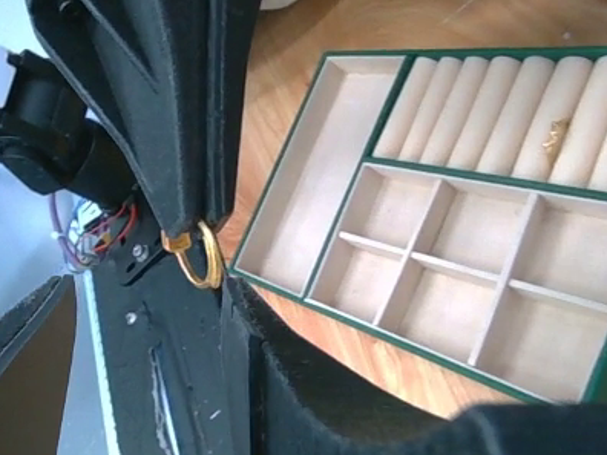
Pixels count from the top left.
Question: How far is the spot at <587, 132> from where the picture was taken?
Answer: 30.5 centimeters

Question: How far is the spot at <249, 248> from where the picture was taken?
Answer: 41.4 centimeters

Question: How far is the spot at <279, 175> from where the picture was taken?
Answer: 42.1 centimeters

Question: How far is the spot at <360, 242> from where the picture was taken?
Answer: 36.1 centimeters

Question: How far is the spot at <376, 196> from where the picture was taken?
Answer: 37.9 centimeters

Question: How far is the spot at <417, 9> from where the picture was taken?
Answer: 42.4 centimeters

